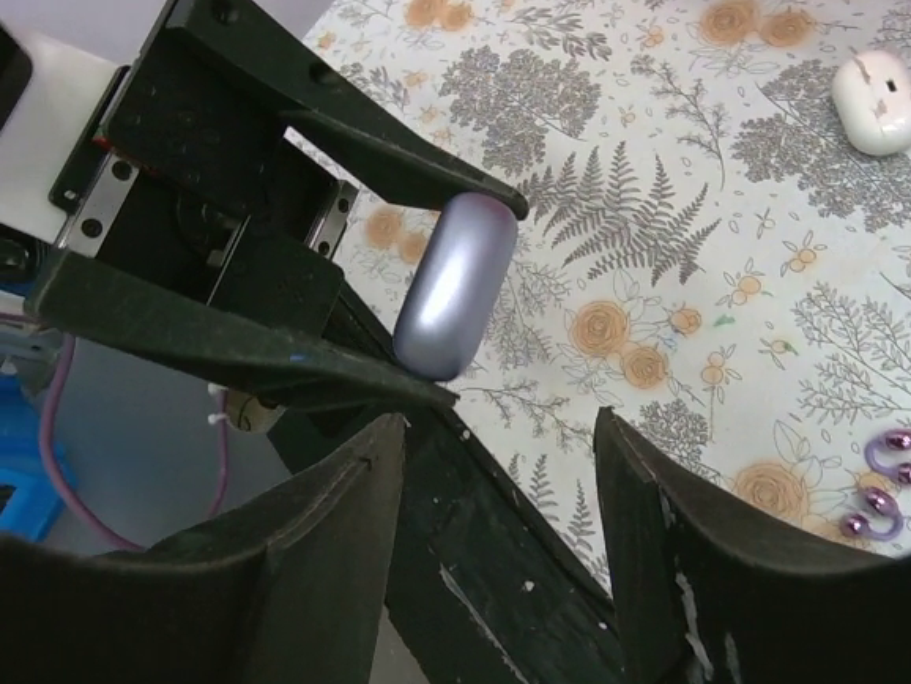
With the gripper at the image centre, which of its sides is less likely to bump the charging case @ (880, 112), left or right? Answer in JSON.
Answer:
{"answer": "left"}
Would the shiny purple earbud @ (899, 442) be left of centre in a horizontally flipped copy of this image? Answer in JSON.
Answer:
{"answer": "yes"}
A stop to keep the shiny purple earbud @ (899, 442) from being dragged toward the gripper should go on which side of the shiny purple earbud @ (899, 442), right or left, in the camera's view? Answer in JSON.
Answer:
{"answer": "left"}
